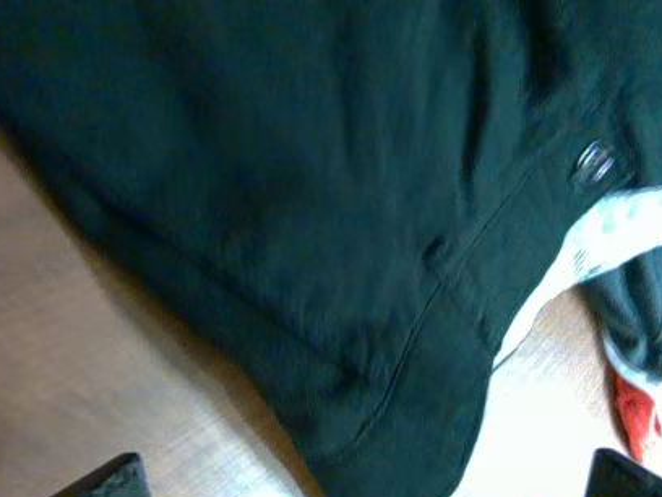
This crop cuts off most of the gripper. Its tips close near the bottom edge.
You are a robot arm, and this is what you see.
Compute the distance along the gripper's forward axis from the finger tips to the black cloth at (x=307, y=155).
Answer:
Around 78 millimeters to go.
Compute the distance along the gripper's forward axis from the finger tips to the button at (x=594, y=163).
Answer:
Around 177 millimeters to go.
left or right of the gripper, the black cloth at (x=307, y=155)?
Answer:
Left.
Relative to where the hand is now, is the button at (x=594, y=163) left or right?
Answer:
Right for the button at (x=594, y=163).
